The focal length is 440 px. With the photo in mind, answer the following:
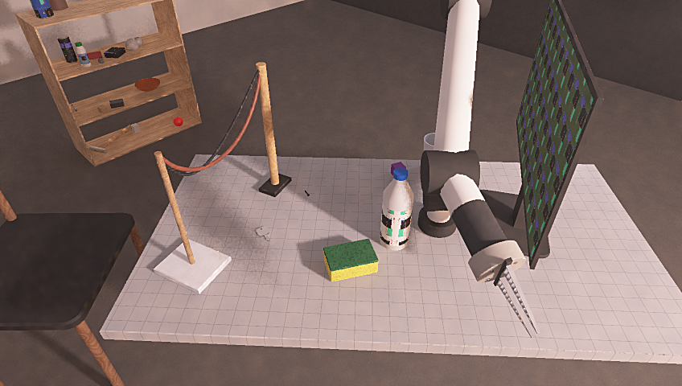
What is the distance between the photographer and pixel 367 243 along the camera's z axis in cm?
98.9

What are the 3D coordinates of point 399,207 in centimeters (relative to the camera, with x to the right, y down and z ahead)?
(12.5, 3.0, 94.2)

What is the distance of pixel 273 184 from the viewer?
3.925 ft

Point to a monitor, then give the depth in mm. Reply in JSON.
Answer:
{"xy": [548, 135], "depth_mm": 824}

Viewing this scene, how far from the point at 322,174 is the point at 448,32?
58.0 centimetres

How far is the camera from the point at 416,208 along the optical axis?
1141mm

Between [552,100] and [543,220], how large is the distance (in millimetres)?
243

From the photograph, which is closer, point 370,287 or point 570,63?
point 570,63

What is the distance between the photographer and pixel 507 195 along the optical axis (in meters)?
1.168

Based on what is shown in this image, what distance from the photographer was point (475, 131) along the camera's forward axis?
275.4 cm

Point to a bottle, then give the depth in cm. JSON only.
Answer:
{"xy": [396, 211], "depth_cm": 95.1}

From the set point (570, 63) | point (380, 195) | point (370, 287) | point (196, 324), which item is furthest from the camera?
point (380, 195)

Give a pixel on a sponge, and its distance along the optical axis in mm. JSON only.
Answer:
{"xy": [350, 260], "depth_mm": 950}

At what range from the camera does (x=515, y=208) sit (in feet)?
3.534

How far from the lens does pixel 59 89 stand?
2209mm

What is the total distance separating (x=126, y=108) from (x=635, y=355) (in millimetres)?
2512

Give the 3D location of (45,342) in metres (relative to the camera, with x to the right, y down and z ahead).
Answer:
(-1.082, 0.546, 1.614)

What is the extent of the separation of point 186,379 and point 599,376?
1.407m

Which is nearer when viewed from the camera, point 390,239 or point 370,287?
point 370,287

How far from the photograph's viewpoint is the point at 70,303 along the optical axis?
1.188 meters
